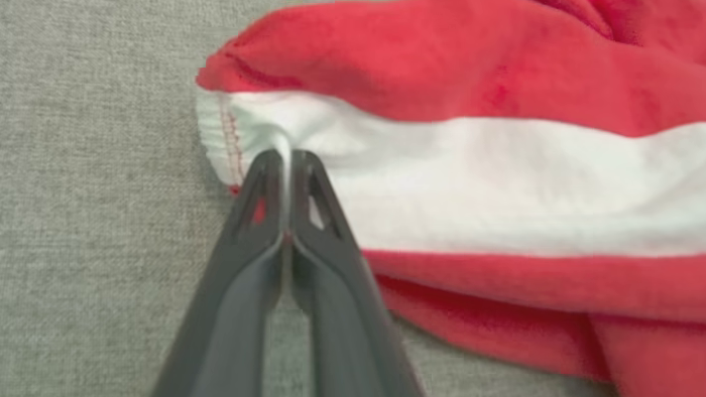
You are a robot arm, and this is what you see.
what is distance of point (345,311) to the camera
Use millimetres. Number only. 70
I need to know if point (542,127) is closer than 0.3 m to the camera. Yes.
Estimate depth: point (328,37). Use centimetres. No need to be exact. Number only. 10
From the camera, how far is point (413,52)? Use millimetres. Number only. 102
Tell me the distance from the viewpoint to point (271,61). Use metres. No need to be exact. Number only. 0.10
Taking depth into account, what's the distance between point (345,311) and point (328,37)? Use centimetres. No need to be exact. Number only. 5
